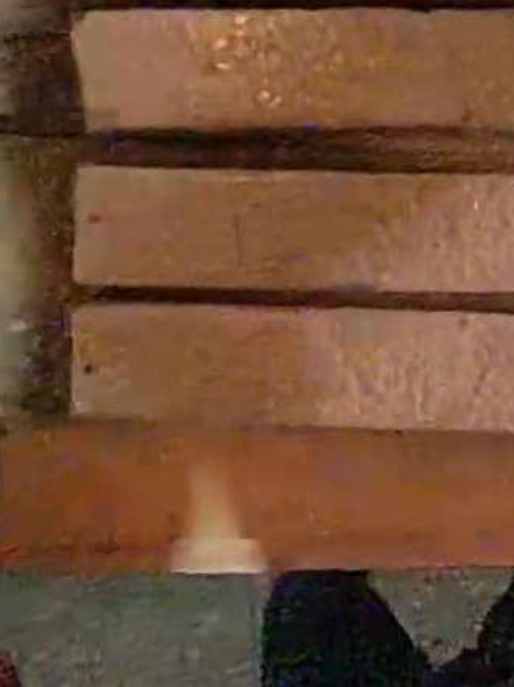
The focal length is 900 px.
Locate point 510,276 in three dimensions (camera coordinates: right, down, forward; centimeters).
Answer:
(14.0, -3.7, 48.8)

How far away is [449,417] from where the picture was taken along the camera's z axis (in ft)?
1.637

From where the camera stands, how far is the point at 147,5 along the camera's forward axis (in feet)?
1.639

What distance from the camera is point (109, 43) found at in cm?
50.1

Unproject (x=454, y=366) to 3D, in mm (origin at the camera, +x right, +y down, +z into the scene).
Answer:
(111, 13, 499)

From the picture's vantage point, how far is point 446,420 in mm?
500

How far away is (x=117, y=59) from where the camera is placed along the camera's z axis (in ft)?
1.651

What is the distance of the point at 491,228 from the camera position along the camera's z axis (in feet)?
1.601

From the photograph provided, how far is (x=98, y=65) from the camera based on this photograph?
50.2cm

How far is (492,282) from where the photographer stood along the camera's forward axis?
493mm

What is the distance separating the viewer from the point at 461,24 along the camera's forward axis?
501 mm
